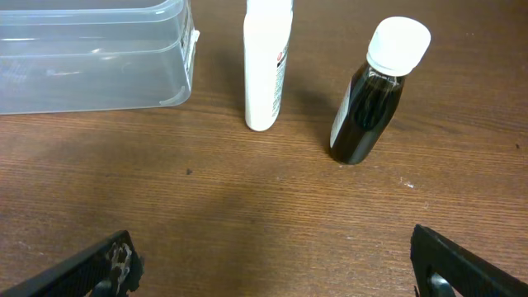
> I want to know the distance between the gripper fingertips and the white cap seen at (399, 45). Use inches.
5.2 inches
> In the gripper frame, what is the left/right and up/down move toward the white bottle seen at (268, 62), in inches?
right by 0.2 inches, up by 1.9 inches
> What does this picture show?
A dark bottle with a white cap, a white bottle-like object and a clear plastic container sit on a brown wooden surface, with two dark gripper fingers at the bottom corners.
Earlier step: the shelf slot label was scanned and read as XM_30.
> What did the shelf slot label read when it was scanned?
The shelf slot label read XM_30.
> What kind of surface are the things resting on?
A brown wooden surface
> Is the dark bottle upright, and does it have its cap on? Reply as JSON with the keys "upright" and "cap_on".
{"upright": true, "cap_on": true}
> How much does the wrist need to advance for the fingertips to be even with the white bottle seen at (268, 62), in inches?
4.7 inches
